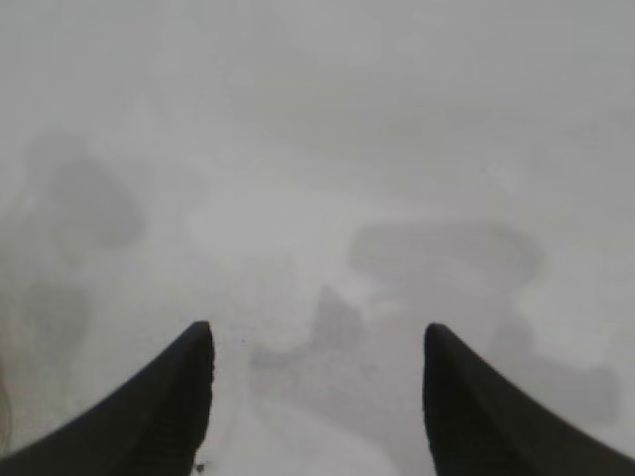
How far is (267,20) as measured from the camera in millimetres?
325

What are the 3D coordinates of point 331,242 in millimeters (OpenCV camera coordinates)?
(6, 8, 265)

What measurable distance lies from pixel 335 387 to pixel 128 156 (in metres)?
0.198

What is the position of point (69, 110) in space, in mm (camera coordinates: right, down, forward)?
(-170, -79, 349)

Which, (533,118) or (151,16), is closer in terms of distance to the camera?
(533,118)

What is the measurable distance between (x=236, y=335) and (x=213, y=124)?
0.444 feet

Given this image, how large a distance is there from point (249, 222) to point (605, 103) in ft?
0.640

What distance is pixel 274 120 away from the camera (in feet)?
1.016

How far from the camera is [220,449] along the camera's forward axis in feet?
0.837

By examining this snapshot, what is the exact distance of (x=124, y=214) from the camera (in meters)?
0.311

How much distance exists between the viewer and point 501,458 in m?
0.077

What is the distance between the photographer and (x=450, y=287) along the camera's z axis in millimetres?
248

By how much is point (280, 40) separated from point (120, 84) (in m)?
0.113

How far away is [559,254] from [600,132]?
0.224 feet

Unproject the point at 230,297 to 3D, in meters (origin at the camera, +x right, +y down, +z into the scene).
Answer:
(-0.048, 0.037, 0.272)

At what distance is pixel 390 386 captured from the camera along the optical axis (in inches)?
9.44

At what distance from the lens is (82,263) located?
1.006 feet

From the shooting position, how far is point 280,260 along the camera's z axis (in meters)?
0.269

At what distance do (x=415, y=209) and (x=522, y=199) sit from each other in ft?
0.168

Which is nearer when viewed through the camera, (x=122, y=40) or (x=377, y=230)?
(x=377, y=230)

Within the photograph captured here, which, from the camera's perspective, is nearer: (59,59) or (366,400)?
(366,400)
